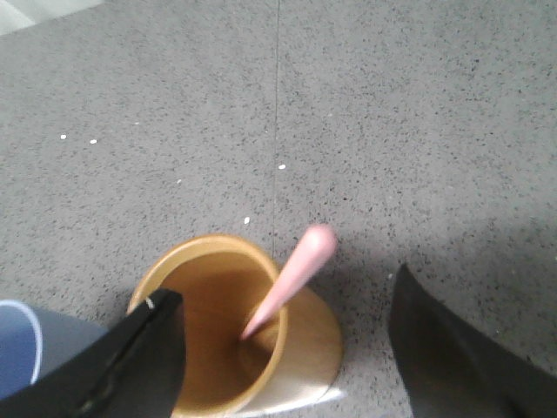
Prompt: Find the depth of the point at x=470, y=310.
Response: 28.0 centimeters.

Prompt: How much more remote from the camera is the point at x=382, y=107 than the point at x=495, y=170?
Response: 5.0 centimeters.

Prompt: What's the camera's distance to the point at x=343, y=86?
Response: 38.1 centimeters.

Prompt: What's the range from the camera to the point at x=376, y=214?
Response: 32.5 centimeters.

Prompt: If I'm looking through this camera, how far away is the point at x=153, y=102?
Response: 45.3 centimeters.

